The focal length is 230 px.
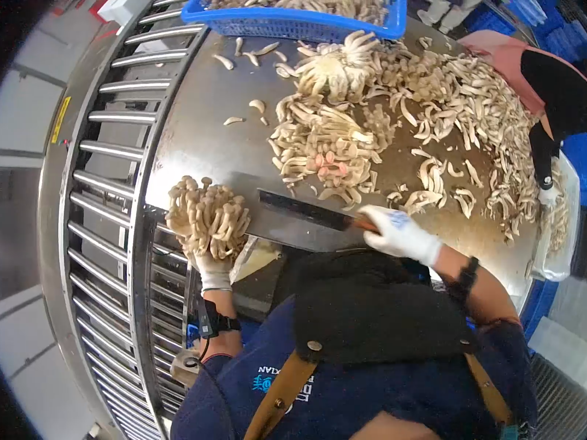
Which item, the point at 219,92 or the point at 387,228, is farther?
the point at 219,92

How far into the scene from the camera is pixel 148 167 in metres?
0.564

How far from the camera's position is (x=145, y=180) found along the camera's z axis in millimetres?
568

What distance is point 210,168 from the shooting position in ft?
1.854

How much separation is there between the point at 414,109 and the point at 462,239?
0.417 metres

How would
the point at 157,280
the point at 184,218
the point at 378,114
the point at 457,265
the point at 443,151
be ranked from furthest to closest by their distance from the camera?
the point at 157,280
the point at 443,151
the point at 378,114
the point at 184,218
the point at 457,265

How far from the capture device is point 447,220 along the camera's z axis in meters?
0.541

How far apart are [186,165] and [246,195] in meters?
0.201

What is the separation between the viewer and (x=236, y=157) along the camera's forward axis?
553 millimetres

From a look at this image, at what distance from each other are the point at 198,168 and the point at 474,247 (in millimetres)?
863

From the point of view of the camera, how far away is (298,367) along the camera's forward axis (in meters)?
0.178

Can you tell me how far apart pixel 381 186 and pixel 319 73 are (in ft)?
1.047

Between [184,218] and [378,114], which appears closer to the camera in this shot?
[184,218]

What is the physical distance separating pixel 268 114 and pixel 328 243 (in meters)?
0.366

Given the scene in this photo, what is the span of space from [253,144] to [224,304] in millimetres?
381

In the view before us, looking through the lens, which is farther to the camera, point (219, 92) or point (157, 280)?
point (157, 280)

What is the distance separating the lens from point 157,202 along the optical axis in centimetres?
57.3

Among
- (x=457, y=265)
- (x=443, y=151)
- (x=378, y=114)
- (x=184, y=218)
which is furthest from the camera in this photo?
(x=443, y=151)

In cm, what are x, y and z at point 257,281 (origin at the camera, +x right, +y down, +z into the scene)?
(-24.4, 40.0, 143.7)

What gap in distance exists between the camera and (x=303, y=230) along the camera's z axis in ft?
1.834

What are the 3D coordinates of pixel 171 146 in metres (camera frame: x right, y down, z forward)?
(-0.354, -0.212, 0.559)

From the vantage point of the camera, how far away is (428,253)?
32.2 centimetres

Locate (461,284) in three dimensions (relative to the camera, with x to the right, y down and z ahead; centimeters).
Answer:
(27.1, 10.5, 28.1)
